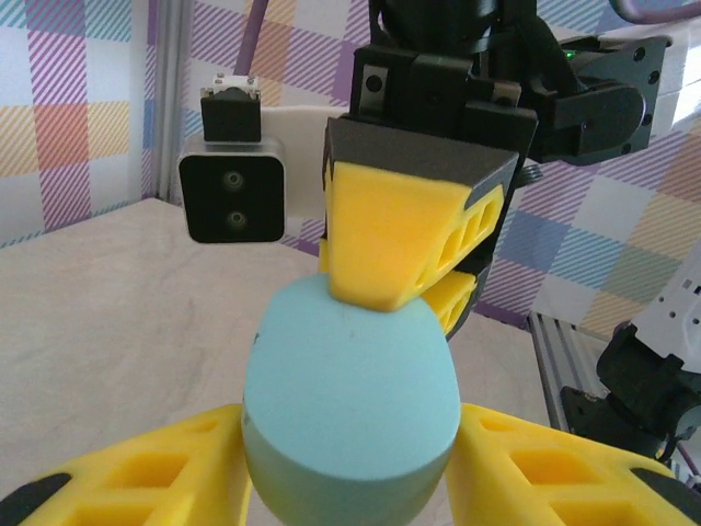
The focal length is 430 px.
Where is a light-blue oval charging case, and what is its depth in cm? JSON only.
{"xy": [352, 416], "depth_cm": 7.0}
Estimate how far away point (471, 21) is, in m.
0.188
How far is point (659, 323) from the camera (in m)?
0.391
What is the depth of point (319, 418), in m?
0.069
